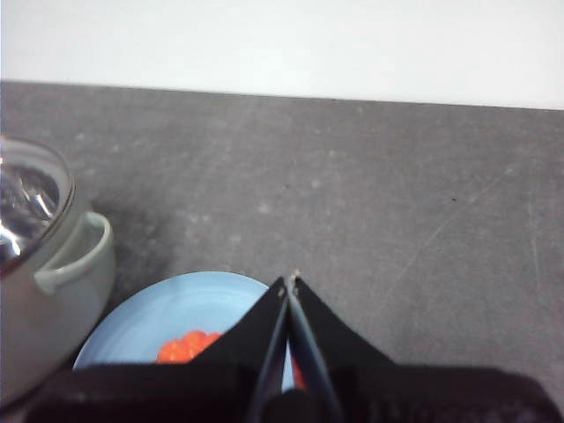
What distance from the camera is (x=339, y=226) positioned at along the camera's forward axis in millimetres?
494

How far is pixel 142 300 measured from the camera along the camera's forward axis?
390 mm

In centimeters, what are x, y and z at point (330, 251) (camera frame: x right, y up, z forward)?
(4.8, -4.8, 46.3)

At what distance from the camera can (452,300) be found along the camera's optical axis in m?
0.410

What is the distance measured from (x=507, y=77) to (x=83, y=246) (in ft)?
2.342

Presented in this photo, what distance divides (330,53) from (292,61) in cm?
7.3

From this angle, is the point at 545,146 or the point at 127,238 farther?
the point at 545,146

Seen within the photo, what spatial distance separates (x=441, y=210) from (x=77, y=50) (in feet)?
2.449

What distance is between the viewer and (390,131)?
0.665m

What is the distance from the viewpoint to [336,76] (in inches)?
29.36

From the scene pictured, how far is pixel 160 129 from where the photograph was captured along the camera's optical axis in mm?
682

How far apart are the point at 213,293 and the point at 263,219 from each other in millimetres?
131

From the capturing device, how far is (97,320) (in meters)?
0.364

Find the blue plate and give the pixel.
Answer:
(151,322)

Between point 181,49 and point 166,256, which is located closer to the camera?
point 166,256

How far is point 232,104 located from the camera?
2.468 feet

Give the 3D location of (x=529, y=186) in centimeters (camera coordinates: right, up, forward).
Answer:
(33.0, 3.3, 54.9)

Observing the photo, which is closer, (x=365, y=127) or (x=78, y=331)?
(x=78, y=331)

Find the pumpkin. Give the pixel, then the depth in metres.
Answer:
[187,346], 0.312 metres
